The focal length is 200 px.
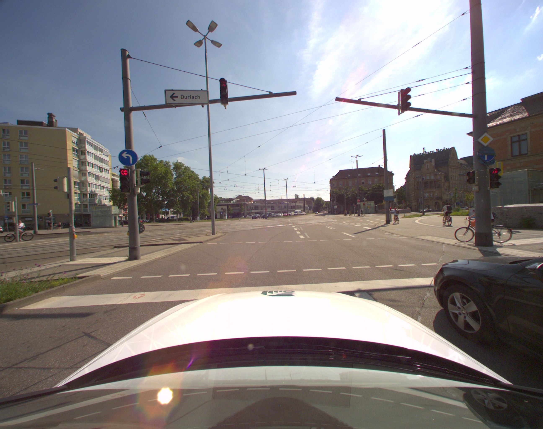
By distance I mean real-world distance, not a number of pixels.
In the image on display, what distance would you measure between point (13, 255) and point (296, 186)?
27.8m

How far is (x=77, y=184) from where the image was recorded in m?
51.0

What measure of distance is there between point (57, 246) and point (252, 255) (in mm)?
13136

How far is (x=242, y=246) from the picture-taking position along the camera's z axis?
32.6 ft

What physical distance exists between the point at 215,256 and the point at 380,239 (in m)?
8.83

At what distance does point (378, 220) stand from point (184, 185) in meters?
59.3

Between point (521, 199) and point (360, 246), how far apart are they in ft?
63.6

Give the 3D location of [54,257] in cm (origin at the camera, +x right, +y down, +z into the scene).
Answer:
(-953, 188, 877)

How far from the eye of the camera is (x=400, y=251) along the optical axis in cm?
781

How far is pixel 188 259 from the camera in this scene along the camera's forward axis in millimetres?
7174

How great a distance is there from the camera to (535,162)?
2240cm

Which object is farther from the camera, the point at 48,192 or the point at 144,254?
the point at 48,192

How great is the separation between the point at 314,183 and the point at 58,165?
58.2m

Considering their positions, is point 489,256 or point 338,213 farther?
point 338,213

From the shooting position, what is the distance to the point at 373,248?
862 centimetres

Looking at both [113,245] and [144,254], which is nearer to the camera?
[144,254]

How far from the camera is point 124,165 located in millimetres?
7059

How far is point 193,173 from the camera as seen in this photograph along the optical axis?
78710 mm

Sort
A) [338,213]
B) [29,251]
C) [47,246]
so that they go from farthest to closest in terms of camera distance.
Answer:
[338,213], [47,246], [29,251]

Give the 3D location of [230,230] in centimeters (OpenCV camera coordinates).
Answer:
(-445, 165, 2022)

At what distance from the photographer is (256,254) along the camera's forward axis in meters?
7.66

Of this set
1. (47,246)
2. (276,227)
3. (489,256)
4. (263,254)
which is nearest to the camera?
(489,256)

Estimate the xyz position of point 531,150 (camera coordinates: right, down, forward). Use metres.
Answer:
(28.53, -6.91, 22.61)
